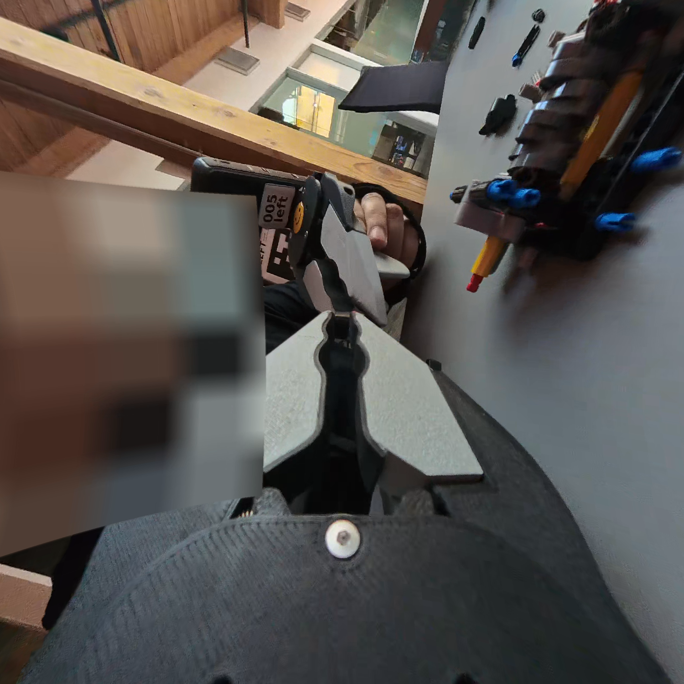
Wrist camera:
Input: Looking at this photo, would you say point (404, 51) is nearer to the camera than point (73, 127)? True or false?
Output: False.
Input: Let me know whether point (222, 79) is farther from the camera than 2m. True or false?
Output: True.
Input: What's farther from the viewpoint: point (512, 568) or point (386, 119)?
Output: point (386, 119)
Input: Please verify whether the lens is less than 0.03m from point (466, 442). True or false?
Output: False.
